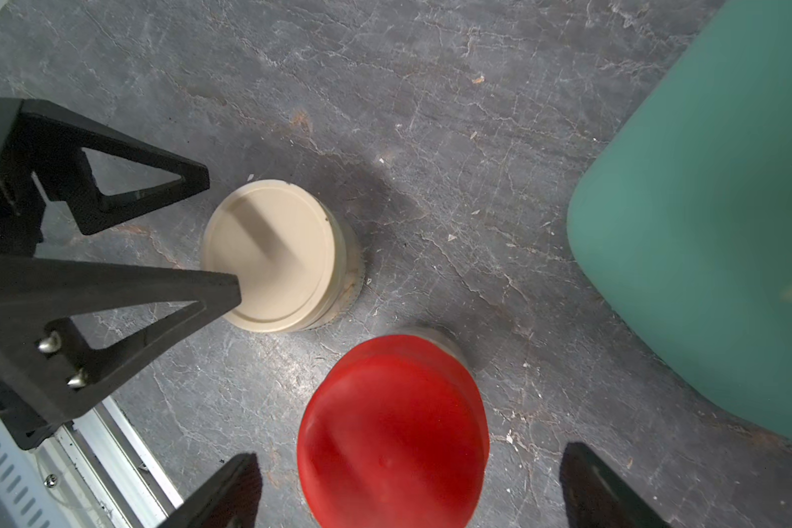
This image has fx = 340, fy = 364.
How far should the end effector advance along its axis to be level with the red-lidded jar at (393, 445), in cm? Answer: About 1.6 cm, forward only.
